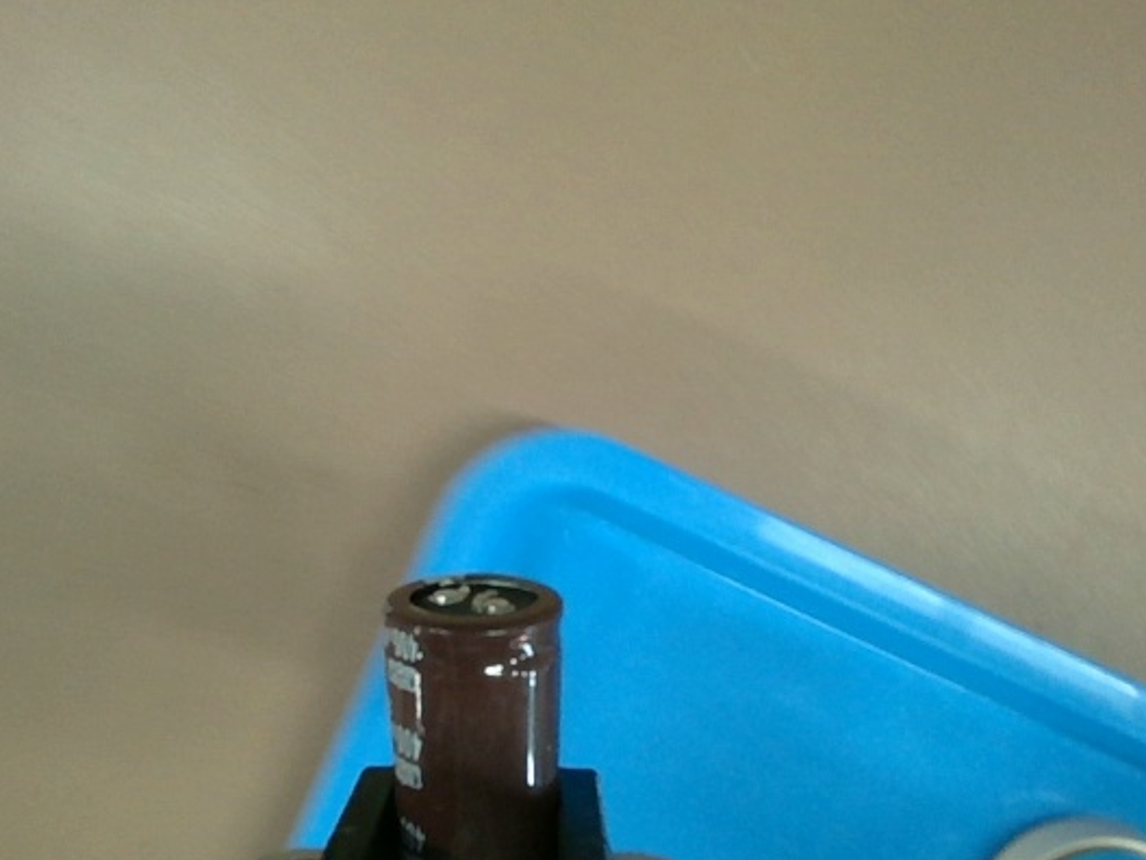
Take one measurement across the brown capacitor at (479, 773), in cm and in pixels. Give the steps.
True size ≈ 2.6 cm
Edge pixels: (396, 773), (556, 773)
Size in the image = 556 - 396 = 160 px
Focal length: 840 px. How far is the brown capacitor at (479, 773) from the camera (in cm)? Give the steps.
Distance = focal length · true size / size in the image = 840 · 2.6 / 160 = 13.7 cm
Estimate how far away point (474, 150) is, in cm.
24.4
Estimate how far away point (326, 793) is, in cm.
24.1
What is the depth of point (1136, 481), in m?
0.248
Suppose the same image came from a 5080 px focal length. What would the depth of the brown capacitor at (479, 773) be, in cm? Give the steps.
Distance = focal length · true size / size in the image = 5080 · 2.6 / 160 = 82.5 cm
